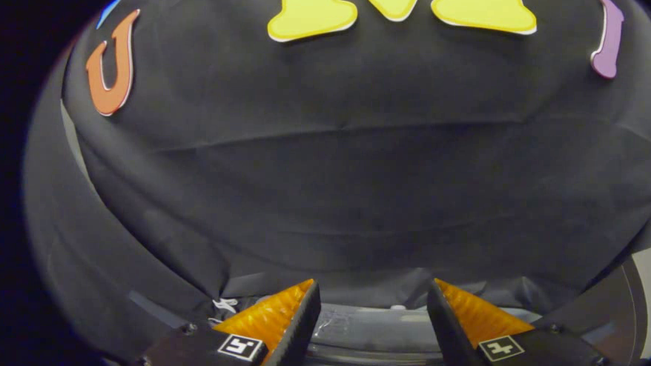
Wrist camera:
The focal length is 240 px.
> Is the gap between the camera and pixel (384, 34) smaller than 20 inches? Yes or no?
yes
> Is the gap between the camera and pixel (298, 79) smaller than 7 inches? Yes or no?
no
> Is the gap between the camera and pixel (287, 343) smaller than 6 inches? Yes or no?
yes
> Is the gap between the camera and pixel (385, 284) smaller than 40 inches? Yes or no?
yes
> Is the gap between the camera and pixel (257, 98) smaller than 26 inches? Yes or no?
yes
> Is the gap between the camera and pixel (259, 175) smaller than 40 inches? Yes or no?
yes
